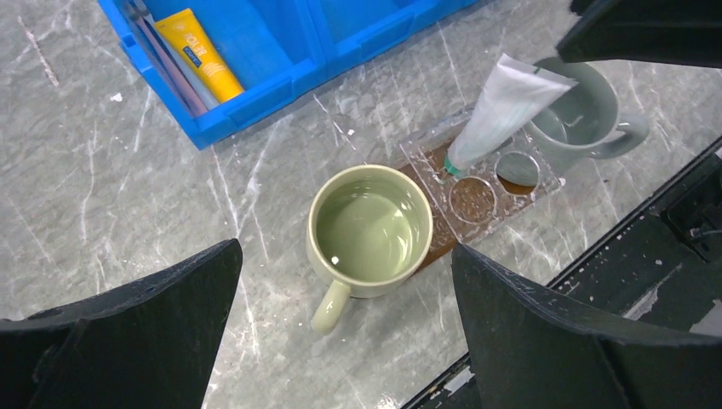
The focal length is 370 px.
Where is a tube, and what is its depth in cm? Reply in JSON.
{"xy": [179, 27], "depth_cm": 40.9}
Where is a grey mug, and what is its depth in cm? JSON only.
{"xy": [582, 128], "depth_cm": 34.5}
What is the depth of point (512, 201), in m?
0.287
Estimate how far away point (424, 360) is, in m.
0.354
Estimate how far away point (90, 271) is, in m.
0.352
